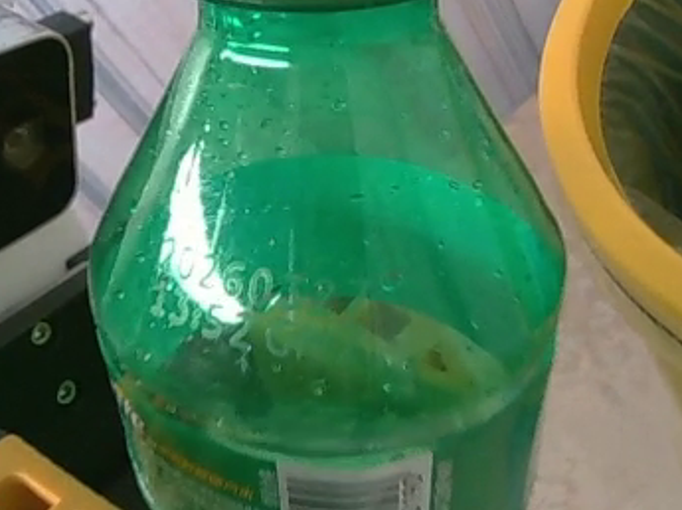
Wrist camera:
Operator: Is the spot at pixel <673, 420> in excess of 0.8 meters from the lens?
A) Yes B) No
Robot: B
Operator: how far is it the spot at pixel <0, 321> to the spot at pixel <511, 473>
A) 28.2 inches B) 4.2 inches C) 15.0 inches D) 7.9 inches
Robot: B
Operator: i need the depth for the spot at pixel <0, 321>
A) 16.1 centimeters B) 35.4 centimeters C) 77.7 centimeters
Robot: A
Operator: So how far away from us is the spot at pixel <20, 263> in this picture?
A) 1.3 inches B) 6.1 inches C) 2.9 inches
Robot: B
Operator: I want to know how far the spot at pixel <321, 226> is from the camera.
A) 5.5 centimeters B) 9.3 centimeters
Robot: B
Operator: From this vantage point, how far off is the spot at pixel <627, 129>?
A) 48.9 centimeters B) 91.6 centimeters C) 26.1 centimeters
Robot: C
